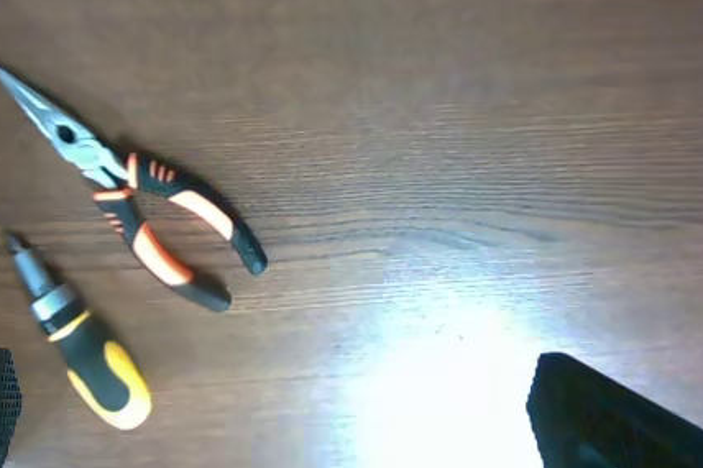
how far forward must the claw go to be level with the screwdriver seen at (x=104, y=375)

Approx. 13.5 centimetres.

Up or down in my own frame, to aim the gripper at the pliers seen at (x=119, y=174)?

The gripper should go down.

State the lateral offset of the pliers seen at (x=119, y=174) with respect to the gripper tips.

Should be 7.8 centimetres to the left.

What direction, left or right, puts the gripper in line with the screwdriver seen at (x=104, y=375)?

Left, no doubt.

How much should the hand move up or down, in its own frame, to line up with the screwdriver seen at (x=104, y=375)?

Move the gripper 13.2 centimetres down.

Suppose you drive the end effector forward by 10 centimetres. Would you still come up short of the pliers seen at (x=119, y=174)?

yes

